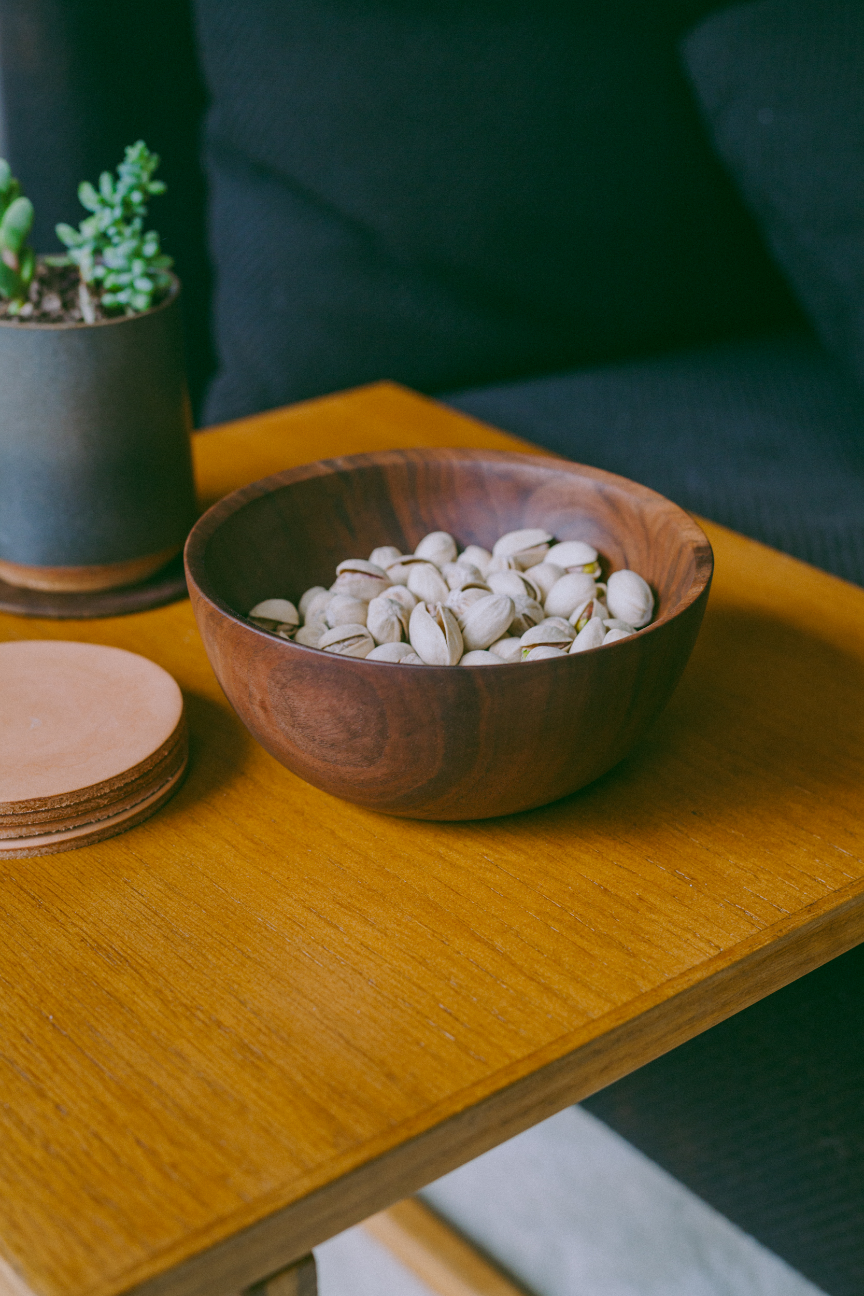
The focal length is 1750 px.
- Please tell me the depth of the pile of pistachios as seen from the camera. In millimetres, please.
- 548 mm
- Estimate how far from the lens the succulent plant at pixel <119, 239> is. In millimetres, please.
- 634 mm
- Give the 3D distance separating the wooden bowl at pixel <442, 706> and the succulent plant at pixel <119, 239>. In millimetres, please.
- 254 mm
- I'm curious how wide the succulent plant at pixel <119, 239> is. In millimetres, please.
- 37 mm
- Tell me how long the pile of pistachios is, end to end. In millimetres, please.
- 129 mm
